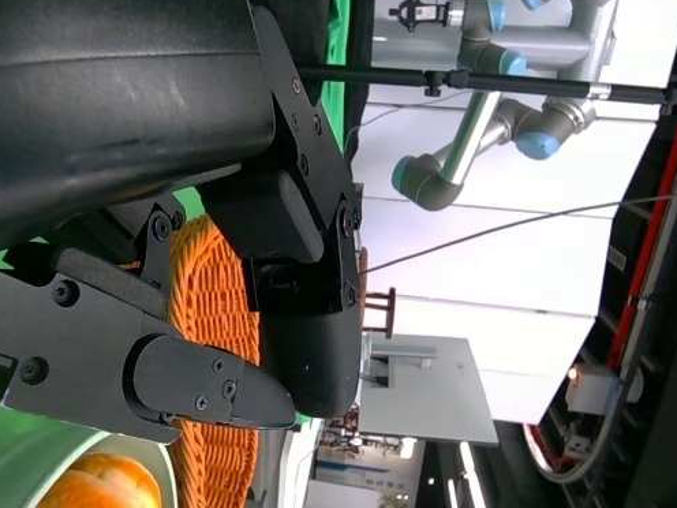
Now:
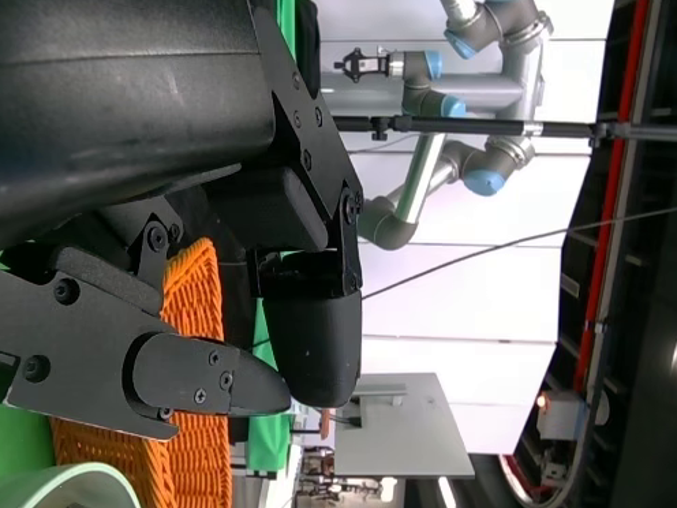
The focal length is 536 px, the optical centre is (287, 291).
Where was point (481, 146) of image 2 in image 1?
[538, 107]
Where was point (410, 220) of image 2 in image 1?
[455, 181]
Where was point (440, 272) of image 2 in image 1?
[483, 238]
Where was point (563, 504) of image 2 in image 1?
[583, 476]
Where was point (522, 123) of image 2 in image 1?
[587, 85]
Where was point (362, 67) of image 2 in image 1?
[419, 15]
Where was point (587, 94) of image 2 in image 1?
[661, 54]
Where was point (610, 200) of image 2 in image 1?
[671, 170]
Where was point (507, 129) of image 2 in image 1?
[569, 90]
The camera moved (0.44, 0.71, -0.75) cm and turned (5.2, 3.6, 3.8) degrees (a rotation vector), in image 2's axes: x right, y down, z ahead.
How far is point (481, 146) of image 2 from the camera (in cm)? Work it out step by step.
In image 1: (538, 107)
Lens distortion: small
Corrected for the turn = (538, 107) rotated by (-5.2, -3.6, -3.8) degrees = (482, 150)
Disparity in y = 150 - 146 = 4 px, too small to triangulate
Depth by eye ≈ 175.0 cm
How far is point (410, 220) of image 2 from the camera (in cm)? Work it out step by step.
In image 1: (455, 181)
Lens distortion: small
Corrected for the turn = (455, 181) rotated by (-5.2, -3.6, -3.8) degrees = (411, 223)
Disparity in y = 223 - 220 = 3 px, too small to triangulate
Depth by eye ≈ 155.1 cm
